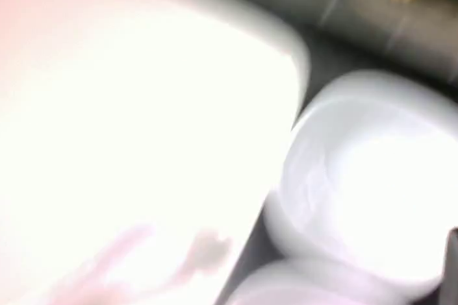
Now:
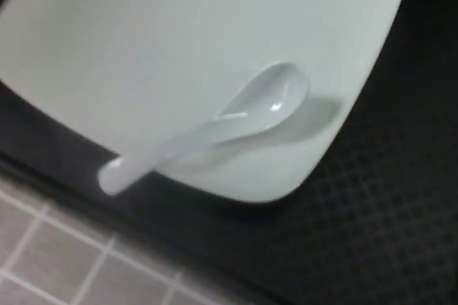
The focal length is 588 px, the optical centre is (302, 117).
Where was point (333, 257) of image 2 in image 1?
out of view
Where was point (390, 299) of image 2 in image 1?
out of view
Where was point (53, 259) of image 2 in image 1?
out of view
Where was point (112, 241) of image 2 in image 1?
out of view
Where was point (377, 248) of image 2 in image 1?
out of view
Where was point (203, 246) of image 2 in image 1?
out of view
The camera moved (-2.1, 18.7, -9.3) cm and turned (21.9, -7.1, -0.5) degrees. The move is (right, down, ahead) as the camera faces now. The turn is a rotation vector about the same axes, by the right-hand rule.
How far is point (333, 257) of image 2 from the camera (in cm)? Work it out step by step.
Same point in image 1: out of view, so can't triangulate
Depth by eye ≈ 36.8 cm
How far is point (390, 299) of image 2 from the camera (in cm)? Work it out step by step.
Same point in image 1: out of view, so can't triangulate
Depth by eye ≈ 36.1 cm
